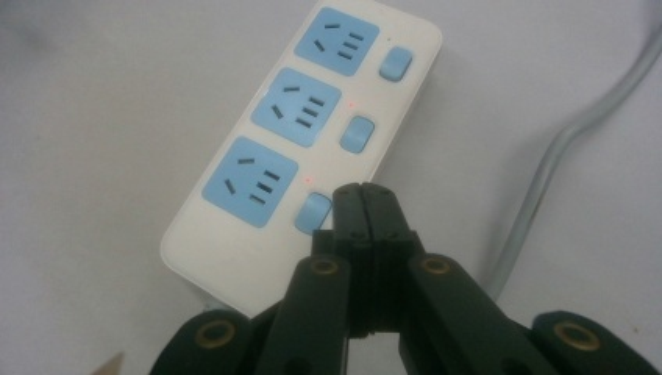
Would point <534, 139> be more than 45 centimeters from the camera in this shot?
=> no
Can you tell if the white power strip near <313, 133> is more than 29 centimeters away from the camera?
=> no
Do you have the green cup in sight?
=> no
